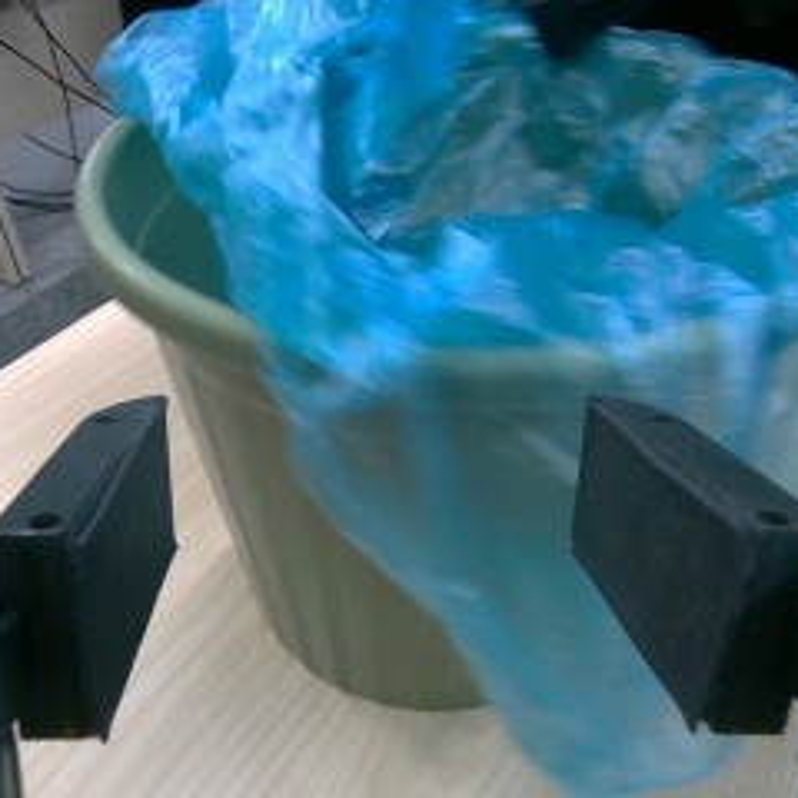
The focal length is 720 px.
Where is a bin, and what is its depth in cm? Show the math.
Position in the image: (284, 583)
Edge pixels: (84, 165), (403, 707)
Apparent span = sqrt((403 - 84)**2 + (707 - 165)**2) = 629 px
True span ~ 23.0 cm
Distance from the camera = focal length * true span / apparent span = 720 * 23.0 / 629 = 26.3 cm
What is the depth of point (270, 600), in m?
0.280
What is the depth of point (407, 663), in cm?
26.2
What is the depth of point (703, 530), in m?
0.074
